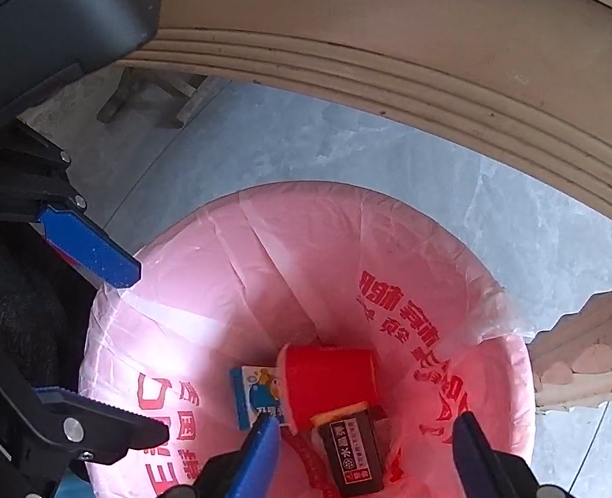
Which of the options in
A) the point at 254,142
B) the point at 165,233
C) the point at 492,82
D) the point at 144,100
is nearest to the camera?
the point at 492,82

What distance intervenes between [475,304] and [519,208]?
1.277 ft

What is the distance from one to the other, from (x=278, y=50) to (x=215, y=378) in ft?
0.93

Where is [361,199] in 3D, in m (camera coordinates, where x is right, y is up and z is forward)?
(0.031, 0.028, 0.222)

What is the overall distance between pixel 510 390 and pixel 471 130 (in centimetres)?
12.4

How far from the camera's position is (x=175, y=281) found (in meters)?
0.25

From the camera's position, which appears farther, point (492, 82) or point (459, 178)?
point (459, 178)

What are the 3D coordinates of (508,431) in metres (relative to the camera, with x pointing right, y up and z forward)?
(0.097, -0.086, 0.155)

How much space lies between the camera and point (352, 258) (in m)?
0.27

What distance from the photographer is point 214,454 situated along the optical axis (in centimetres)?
29.8

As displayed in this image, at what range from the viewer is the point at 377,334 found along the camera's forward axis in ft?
1.10

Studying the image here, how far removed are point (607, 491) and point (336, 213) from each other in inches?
18.55

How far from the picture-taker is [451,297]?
0.21 m

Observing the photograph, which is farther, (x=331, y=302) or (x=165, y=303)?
(x=331, y=302)

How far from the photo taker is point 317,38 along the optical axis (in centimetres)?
12.7

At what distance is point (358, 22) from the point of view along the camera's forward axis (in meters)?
0.11

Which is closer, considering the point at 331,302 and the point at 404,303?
the point at 404,303

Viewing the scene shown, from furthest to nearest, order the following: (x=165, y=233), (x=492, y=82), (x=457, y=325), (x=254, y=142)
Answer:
(x=254, y=142)
(x=165, y=233)
(x=457, y=325)
(x=492, y=82)

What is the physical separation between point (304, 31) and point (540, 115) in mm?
84

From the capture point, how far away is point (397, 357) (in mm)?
330

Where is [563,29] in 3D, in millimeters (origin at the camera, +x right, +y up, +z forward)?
(55, 54, 66)

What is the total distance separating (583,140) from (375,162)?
0.48 meters

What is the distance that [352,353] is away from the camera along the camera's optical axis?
0.36 m
